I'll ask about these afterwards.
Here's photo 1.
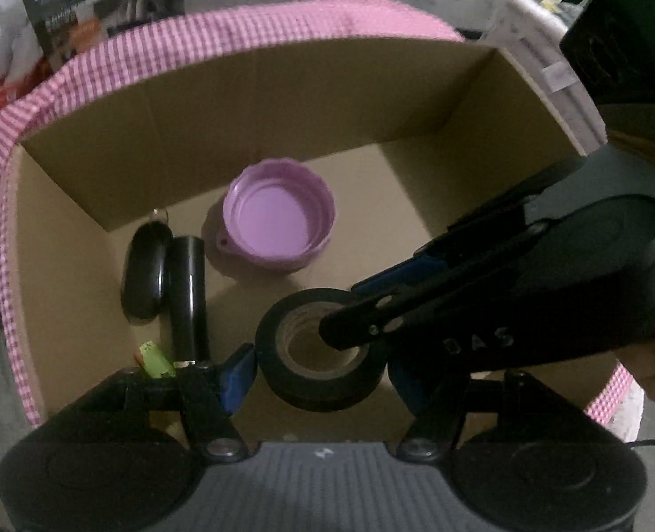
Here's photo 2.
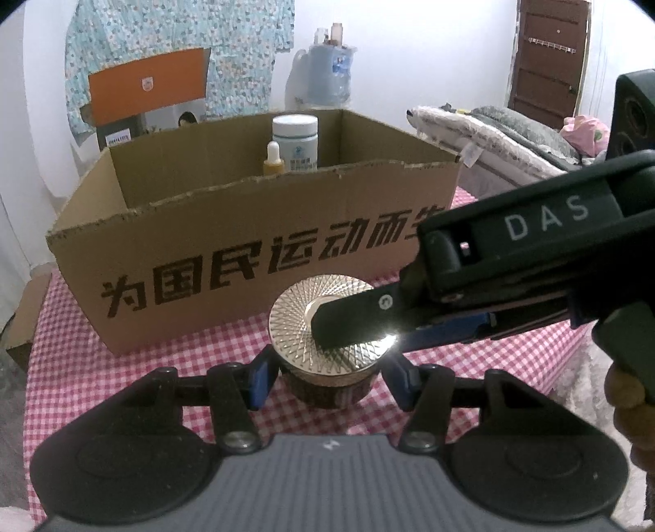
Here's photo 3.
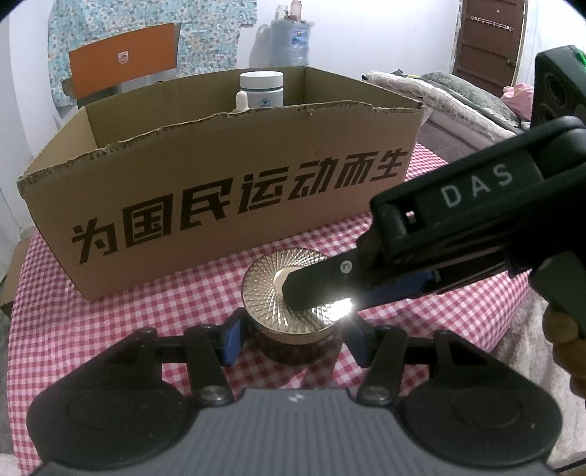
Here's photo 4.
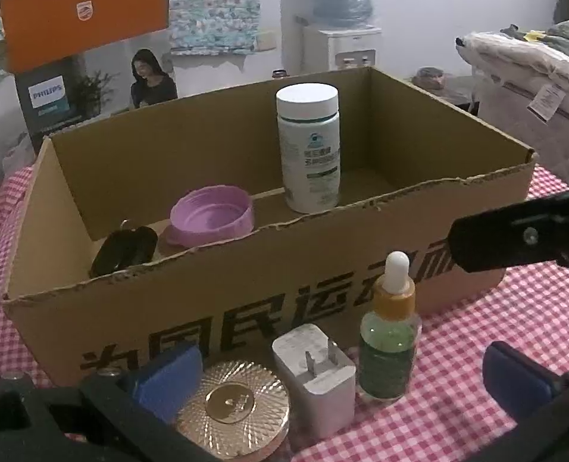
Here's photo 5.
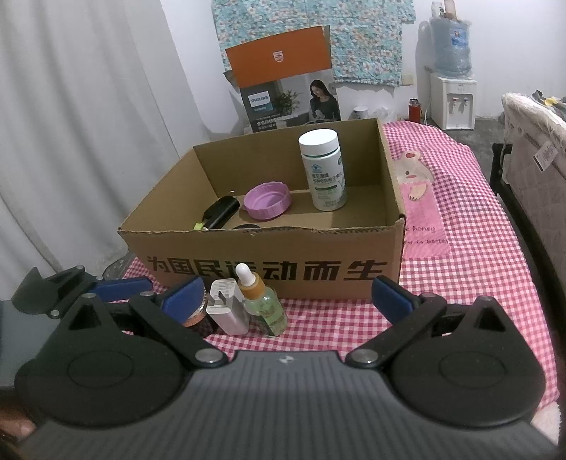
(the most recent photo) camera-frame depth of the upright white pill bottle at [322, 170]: 34.0cm
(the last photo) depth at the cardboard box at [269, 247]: 22.7cm
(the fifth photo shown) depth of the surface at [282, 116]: 120.9cm
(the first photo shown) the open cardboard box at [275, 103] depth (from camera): 17.6cm
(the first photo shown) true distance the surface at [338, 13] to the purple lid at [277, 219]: 28.2cm
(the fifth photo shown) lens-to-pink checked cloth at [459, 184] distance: 34.2cm
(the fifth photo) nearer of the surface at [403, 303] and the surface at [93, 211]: the surface at [403, 303]
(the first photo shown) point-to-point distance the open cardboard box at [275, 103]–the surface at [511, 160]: 18.0cm
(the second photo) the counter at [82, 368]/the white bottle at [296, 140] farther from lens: the white bottle
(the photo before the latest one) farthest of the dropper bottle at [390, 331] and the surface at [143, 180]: the surface at [143, 180]
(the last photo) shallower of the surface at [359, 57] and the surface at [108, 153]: the surface at [108, 153]
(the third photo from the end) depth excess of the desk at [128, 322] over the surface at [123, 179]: 3.5cm
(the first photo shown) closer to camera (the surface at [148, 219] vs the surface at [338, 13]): the surface at [148, 219]
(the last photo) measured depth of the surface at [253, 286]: 21.1cm
